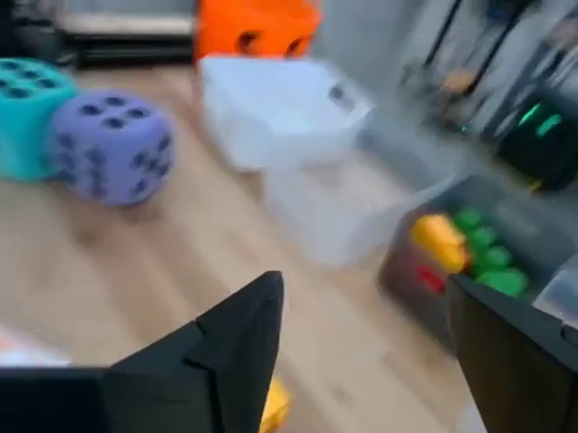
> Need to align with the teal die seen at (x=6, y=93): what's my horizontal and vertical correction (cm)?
I'd say 27.4 centimetres to the left and 4.0 centimetres up.
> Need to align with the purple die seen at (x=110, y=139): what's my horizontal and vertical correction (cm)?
I'd say 19.2 centimetres to the left and 0.4 centimetres up.
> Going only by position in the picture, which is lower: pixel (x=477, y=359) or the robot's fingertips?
Pixel (x=477, y=359) is lower in the picture.
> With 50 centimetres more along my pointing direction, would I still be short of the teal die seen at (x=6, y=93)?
No.
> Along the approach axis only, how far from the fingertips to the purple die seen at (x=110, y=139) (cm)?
23.4 centimetres or so.
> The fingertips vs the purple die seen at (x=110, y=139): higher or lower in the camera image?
In the camera image, the fingertips appear lower than the purple die seen at (x=110, y=139).
